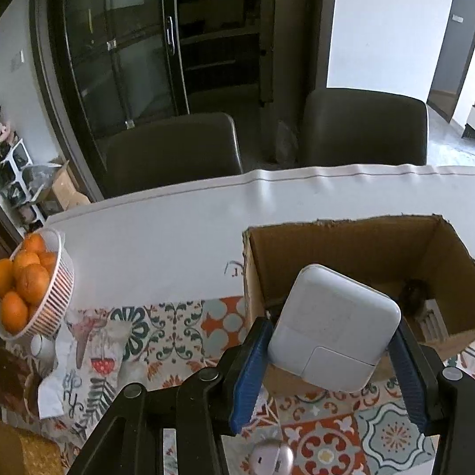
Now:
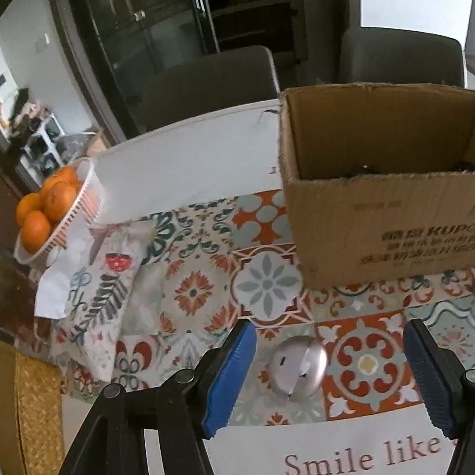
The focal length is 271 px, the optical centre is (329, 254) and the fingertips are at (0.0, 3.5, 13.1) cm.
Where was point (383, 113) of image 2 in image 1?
[341, 244]
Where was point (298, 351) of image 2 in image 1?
[271, 452]
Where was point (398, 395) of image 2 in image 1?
out of view
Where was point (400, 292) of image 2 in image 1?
[351, 398]
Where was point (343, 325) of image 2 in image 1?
[304, 427]
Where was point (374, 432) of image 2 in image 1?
out of view
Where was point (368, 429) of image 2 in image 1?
out of view
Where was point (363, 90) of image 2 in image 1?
[323, 228]
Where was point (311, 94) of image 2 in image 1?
[272, 233]
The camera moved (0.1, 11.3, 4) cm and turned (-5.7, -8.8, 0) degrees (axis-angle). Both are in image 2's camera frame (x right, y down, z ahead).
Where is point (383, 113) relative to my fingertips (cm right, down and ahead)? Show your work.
Match in image 1: (341, 244)
Lens distortion: too large to triangulate
Depth by eye ≈ 26.2 cm
Right of the camera ≈ 5.9 cm
Down from the camera ≈ -15.3 cm
From the fingertips = (right, down, depth) − fingertips = (5.9, -15.3, 26.2) − (0.0, 3.5, 13.1) = (5.9, -18.8, 13.1) cm
Would closing now pinch that exact spot? no
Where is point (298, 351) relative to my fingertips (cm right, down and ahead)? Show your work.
Match in image 1: (271, 452)
Lens distortion: too large to triangulate
Depth by eye ≈ 22.7 cm
Right of the camera ≈ -2.7 cm
Down from the camera ≈ 8.6 cm
From the fingertips = (right, down, depth) − fingertips = (-2.7, 8.6, 22.7) − (0.0, 3.5, 13.1) = (-2.7, 5.1, 9.6) cm
Would closing now pinch that exact spot? no
